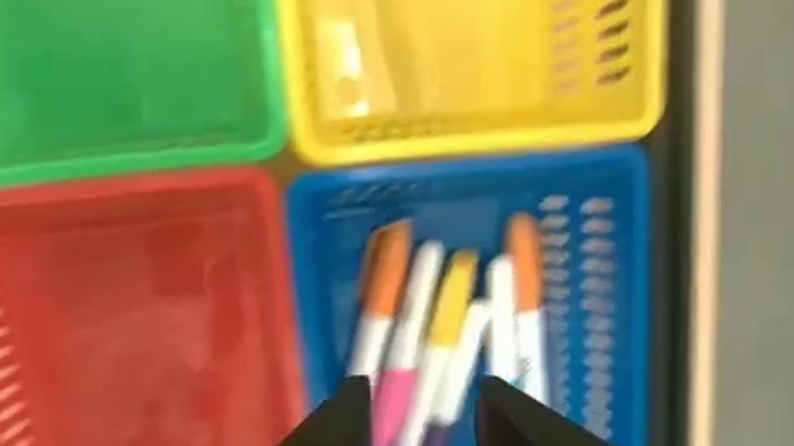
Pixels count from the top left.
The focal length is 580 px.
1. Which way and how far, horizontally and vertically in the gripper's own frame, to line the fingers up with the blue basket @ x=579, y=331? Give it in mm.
Right: 69 millimetres; down: 33 millimetres.
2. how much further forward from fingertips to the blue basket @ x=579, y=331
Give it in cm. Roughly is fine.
~10 centimetres.
